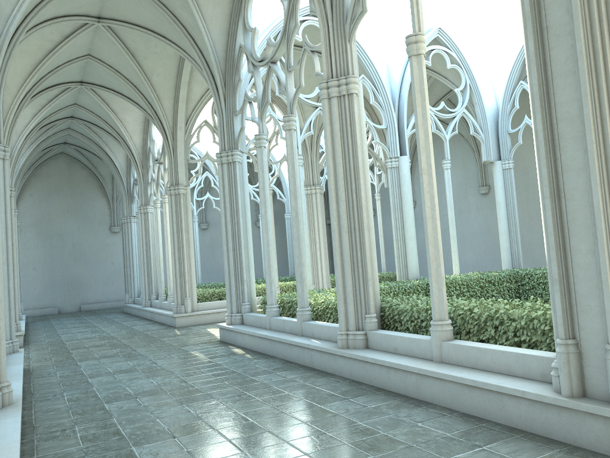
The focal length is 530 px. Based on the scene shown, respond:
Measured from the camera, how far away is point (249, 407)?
19.4 ft

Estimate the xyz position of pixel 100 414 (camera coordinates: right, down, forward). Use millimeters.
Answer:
(-2338, 2126, 6053)

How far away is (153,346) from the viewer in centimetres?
1143

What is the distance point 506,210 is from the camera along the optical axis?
15.3 metres

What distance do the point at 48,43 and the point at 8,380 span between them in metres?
9.38

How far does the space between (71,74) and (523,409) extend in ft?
50.9

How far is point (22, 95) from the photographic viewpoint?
13.4 meters

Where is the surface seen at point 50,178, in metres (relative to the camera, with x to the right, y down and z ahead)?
(-12.36, -2.47, 25.63)

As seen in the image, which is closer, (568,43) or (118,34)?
(568,43)

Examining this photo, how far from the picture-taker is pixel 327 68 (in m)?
7.49

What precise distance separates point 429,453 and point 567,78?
313 cm

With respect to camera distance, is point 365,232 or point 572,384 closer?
point 572,384

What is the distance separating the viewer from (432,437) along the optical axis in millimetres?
4492

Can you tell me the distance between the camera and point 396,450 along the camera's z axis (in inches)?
168

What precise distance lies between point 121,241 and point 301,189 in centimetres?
1737

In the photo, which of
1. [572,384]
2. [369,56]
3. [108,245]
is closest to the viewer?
[572,384]

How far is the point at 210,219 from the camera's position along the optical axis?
1149 inches

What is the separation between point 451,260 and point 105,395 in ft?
61.8

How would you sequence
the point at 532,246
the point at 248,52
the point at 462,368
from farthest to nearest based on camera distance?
1. the point at 532,246
2. the point at 248,52
3. the point at 462,368

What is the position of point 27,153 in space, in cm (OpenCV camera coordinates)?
(-1079, -293, 2055)

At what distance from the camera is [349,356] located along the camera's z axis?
682cm

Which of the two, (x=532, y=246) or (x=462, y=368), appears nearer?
(x=462, y=368)

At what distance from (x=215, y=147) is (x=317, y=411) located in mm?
23038
